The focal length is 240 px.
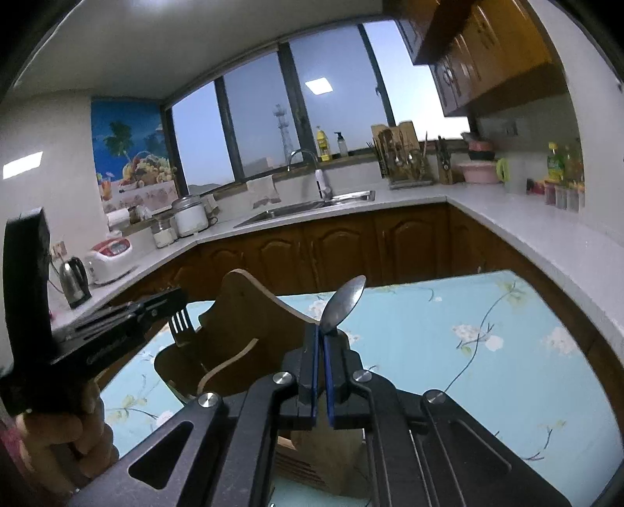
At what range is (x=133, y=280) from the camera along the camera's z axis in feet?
3.000

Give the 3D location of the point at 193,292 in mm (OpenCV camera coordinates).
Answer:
(-759, 154, 1331)

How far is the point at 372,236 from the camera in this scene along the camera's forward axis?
1.126 m

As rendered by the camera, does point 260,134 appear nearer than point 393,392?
No

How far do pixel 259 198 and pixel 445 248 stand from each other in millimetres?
1350

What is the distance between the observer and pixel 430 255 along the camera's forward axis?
108.8 centimetres

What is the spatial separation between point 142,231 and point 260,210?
968mm

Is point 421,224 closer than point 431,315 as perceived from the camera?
No

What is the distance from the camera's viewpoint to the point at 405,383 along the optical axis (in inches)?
9.52

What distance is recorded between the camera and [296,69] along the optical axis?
4.762 feet

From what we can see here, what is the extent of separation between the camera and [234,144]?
1813mm

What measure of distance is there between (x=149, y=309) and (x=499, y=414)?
0.331 meters

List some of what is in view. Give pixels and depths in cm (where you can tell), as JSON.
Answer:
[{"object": "rice cooker", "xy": [111, 259], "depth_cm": 87.0}, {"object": "metal spoon", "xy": [345, 300], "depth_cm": 11.9}, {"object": "metal fork", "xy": [180, 326], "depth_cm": 18.3}, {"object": "kettle", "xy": [75, 281]}]

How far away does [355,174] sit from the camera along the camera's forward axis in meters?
1.523

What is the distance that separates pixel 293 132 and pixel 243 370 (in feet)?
6.266

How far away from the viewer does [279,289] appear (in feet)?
4.531

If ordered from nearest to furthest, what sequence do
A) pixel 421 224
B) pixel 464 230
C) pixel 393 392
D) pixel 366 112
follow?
pixel 393 392
pixel 464 230
pixel 421 224
pixel 366 112

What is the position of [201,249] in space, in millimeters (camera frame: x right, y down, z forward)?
(-738, -118, 1403)
